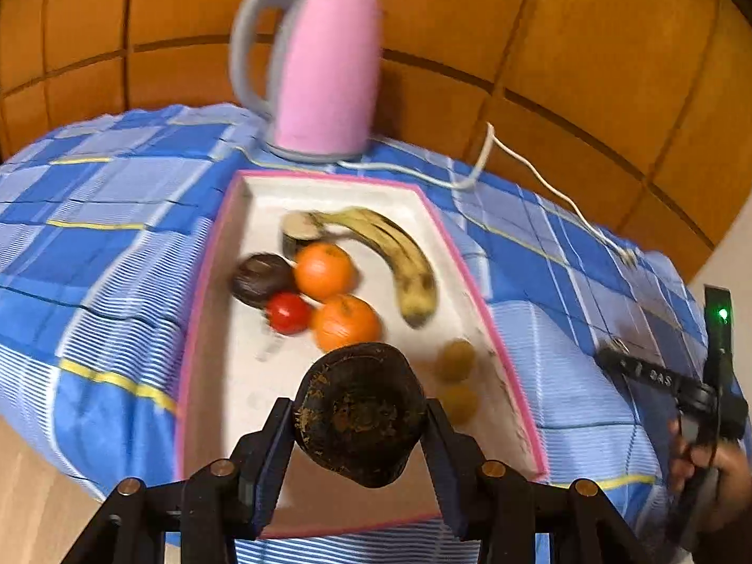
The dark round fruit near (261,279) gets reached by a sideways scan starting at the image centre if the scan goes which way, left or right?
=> left
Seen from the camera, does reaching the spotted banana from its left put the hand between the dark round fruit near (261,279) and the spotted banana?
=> yes
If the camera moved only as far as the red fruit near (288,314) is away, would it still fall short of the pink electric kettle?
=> yes
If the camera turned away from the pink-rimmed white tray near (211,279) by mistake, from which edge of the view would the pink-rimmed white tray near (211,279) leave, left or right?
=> left
